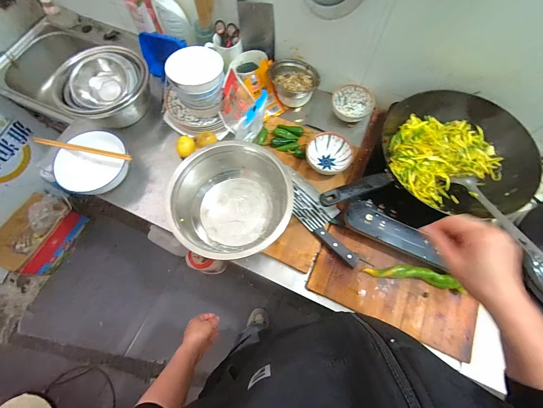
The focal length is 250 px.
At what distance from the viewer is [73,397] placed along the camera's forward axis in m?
1.149

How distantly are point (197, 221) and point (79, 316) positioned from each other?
1216 millimetres

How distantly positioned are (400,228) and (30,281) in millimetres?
1817

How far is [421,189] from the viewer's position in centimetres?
58.3

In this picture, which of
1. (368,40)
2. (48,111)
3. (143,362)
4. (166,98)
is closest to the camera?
(368,40)

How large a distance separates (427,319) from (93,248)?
1605mm

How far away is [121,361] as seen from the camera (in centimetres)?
123.0

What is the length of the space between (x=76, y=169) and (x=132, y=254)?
2.830ft

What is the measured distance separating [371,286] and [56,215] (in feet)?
4.754

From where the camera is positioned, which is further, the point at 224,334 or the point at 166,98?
the point at 224,334

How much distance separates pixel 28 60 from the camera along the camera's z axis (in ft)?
3.187

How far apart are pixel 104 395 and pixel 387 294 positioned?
54.33 inches

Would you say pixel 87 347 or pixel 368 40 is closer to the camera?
pixel 368 40

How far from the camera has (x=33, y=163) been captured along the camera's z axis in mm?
1234

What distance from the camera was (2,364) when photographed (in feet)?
4.056

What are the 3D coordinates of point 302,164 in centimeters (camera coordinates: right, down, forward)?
(8.2, -10.6, 67.7)

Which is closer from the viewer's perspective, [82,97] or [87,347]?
[82,97]

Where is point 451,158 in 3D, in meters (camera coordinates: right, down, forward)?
(0.415, -0.104, 0.577)

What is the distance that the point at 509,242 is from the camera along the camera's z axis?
0.295 meters

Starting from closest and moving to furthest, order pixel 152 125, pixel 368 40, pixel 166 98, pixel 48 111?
1. pixel 368 40
2. pixel 166 98
3. pixel 152 125
4. pixel 48 111

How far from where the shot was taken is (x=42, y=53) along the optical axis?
994 mm

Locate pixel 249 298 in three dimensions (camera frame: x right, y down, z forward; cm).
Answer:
(-11.5, 48.8, 129.6)

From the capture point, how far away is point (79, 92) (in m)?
0.683
